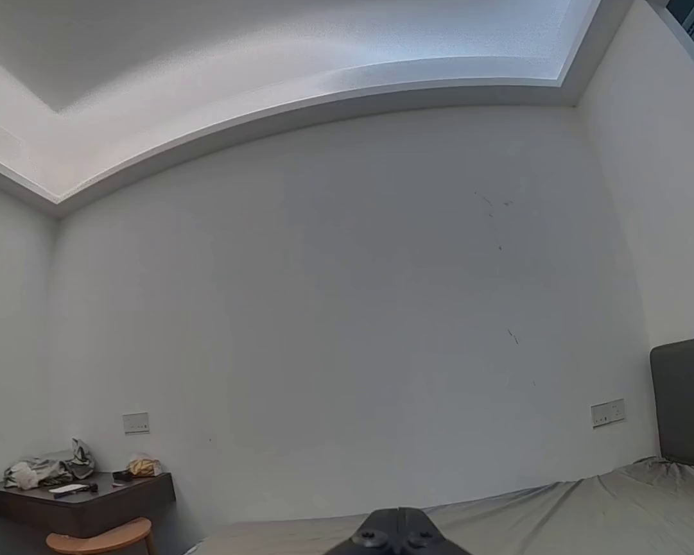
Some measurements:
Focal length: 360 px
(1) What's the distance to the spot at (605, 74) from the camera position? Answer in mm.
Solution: About 1327mm
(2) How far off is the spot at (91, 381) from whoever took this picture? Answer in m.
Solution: About 1.658m
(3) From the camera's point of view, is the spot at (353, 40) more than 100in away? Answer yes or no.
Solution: No
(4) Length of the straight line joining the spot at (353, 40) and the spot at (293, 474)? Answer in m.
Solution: About 2.137m
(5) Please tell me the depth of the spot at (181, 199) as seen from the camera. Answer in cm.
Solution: About 186.6cm
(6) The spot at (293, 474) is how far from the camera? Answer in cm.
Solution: About 135.2cm
